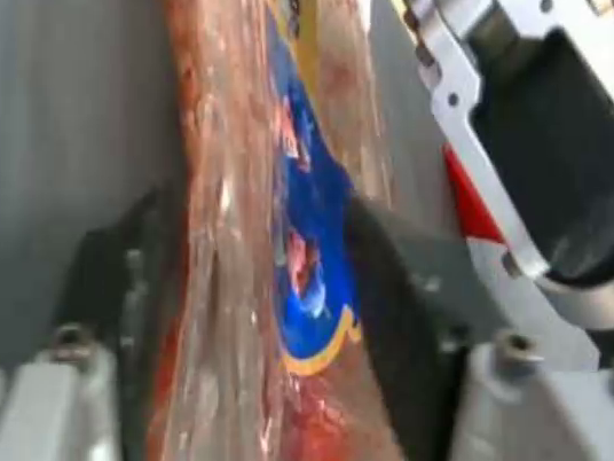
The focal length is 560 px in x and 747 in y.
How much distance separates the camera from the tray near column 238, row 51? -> The z-distance from the camera to the tray near column 238, row 51 is 126 millimeters.
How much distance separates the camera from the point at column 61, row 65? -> The z-distance from the camera to the point at column 61, row 65 is 111 millimeters.
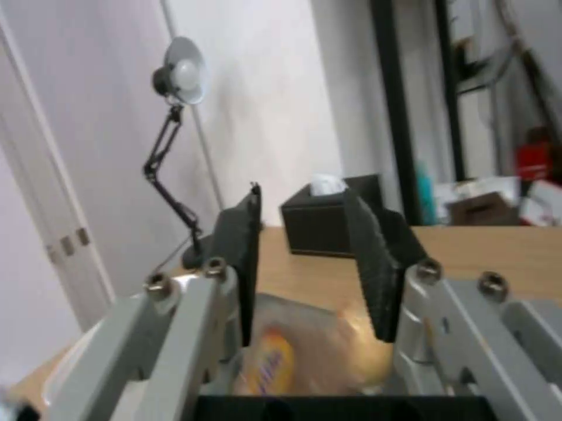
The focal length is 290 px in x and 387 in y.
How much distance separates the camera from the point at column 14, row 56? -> The z-distance from the camera to the point at column 14, row 56 is 797 millimeters.
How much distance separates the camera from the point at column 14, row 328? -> The z-distance from the camera to the point at column 14, row 328 is 778 millimeters.
